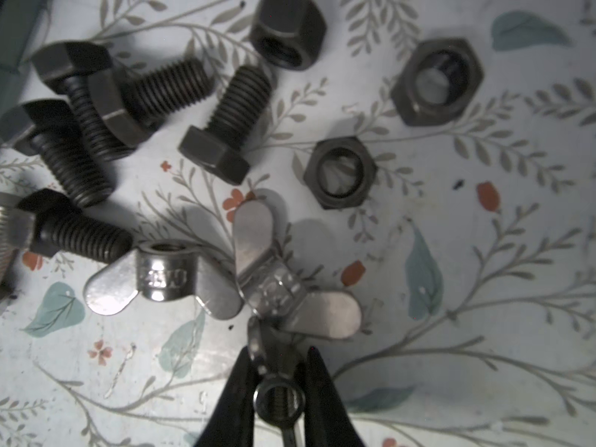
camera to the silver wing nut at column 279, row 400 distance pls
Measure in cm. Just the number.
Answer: 7.5
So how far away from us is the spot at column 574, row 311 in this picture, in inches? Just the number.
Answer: 3.5
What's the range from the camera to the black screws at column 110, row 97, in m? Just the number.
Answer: 0.072
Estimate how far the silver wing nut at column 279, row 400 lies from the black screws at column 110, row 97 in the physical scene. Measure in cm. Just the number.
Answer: 10.0
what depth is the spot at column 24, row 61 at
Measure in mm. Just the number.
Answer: 91
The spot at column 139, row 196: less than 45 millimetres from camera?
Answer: no
